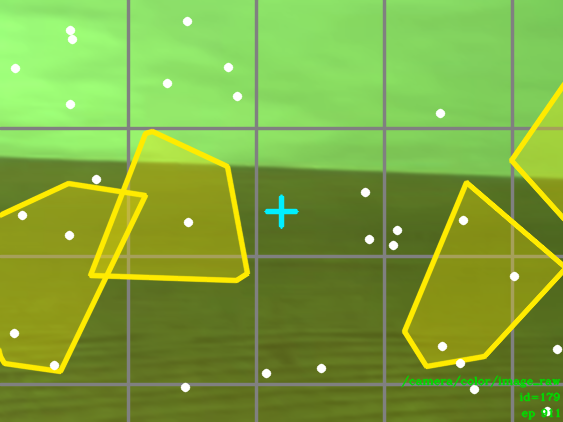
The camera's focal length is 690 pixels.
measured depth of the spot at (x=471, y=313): 498 mm
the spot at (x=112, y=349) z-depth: 389 mm
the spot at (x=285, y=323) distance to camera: 445 mm
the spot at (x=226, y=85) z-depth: 616 mm
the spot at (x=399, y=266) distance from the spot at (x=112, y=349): 242 mm
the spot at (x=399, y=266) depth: 540 mm
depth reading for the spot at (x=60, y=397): 344 mm
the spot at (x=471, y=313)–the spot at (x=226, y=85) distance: 280 mm
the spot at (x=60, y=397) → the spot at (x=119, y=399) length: 31 mm
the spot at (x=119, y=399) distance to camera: 352 mm
